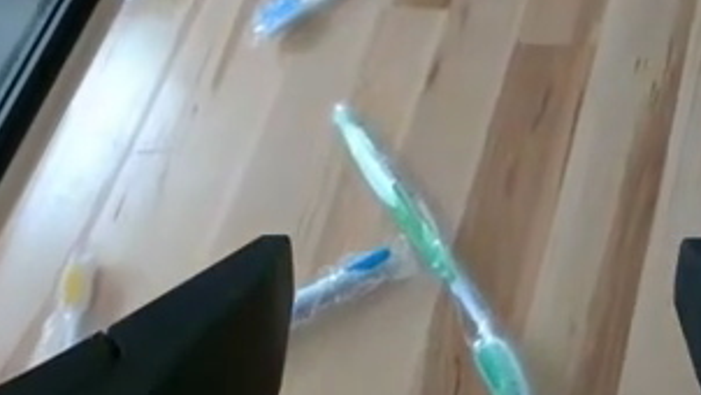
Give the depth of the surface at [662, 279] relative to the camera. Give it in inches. 12.4 inches
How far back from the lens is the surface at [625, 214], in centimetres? 33.4 centimetres
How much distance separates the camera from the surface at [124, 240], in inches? 17.7 inches
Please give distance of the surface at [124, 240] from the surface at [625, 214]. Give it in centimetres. 28.0 centimetres
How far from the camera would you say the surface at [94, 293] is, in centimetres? 44.1 centimetres
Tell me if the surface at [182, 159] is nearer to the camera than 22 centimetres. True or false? false
